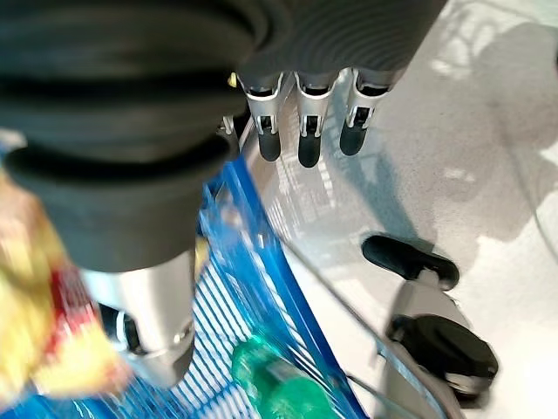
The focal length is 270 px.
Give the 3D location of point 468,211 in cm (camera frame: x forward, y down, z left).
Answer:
(58.0, -2.3, -42.5)

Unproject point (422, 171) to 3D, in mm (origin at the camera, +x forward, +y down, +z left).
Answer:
(584, -108, -330)

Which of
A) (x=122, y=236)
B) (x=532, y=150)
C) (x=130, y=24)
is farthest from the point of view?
(x=532, y=150)

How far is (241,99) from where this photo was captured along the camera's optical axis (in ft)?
0.199

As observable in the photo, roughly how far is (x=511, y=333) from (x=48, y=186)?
34.12 inches

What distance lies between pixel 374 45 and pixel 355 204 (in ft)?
1.950

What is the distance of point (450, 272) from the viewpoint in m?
0.562

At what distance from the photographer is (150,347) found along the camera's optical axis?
0.078 metres

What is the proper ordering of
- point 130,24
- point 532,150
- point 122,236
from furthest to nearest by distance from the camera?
point 532,150
point 122,236
point 130,24

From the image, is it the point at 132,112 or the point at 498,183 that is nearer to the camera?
the point at 132,112

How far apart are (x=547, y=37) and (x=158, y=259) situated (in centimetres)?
76.8

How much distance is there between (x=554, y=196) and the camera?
21.22 inches

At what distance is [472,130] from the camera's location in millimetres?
547

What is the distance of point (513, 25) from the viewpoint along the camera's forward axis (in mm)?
492

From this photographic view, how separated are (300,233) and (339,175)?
16.9 cm

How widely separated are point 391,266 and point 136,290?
0.599m

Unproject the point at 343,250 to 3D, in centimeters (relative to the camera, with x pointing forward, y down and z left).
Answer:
(67.6, 6.7, -18.9)

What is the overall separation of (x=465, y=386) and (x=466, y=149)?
18.51 inches

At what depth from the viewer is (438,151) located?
568 mm

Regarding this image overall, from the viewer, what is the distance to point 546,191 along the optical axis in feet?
1.772

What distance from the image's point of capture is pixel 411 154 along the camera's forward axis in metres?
0.580

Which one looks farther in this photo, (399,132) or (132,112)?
(399,132)

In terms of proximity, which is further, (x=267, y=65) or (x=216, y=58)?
(x=267, y=65)
